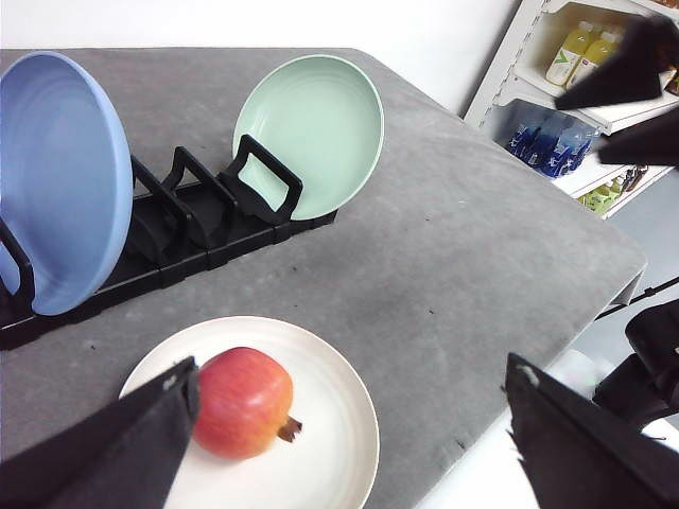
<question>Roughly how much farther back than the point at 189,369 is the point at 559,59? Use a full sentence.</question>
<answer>Taking the point at 189,369 as the reference, the point at 559,59 is farther away by 1435 millimeters.</answer>
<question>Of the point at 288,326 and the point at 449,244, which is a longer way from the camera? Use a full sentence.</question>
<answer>Between the point at 449,244 and the point at 288,326, the one that lies farther from the camera is the point at 449,244.</answer>
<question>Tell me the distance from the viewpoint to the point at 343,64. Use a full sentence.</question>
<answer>As far as I can tell, the point at 343,64 is 557 millimeters from the camera.</answer>
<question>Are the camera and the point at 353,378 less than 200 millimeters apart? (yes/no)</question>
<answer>no</answer>
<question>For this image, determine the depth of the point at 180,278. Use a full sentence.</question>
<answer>The point at 180,278 appears at a camera distance of 482 millimeters.</answer>
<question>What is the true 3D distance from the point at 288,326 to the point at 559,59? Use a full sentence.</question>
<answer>Between the point at 288,326 and the point at 559,59, the distance is 1481 millimeters.</answer>
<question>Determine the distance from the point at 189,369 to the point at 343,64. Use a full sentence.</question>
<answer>The estimated distance from the point at 343,64 to the point at 189,369 is 506 millimeters.</answer>
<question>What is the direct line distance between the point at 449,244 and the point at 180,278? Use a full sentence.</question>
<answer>The distance from the point at 449,244 to the point at 180,278 is 372 millimeters.</answer>
